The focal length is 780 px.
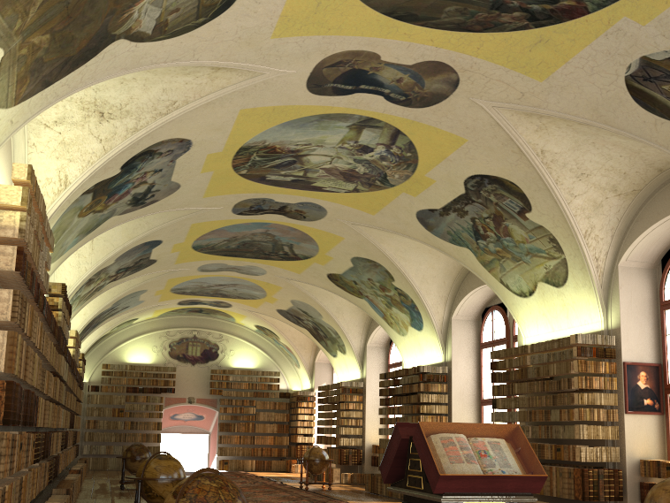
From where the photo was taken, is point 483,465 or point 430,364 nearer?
point 483,465

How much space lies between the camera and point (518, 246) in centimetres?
1706

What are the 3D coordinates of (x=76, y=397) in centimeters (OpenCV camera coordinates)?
(-951, 536, 2856)

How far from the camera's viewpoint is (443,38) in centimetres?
1153

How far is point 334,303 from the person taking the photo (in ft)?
95.9

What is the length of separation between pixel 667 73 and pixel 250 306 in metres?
25.2

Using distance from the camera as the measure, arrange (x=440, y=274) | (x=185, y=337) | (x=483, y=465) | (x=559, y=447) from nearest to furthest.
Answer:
1. (x=483, y=465)
2. (x=559, y=447)
3. (x=440, y=274)
4. (x=185, y=337)

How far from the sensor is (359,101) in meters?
13.7

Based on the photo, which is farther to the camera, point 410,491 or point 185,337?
point 185,337

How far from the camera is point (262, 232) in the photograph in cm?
2266

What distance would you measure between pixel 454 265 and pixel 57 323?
1083 centimetres

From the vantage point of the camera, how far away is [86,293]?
2225 centimetres

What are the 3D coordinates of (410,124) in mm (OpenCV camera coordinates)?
(1380, -2315, 14470)

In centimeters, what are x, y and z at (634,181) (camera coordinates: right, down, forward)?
(554, -129, 1460)

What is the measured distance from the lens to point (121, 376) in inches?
1427

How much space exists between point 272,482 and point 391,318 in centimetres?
784

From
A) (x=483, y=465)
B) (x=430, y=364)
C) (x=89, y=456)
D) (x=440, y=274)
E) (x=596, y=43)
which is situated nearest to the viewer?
(x=483, y=465)

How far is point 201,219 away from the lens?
20.5 metres

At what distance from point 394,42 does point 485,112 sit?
8.34 ft

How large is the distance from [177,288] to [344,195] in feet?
45.6

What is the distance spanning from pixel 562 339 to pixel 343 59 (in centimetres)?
735

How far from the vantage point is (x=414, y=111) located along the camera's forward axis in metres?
14.0

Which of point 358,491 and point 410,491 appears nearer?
point 410,491
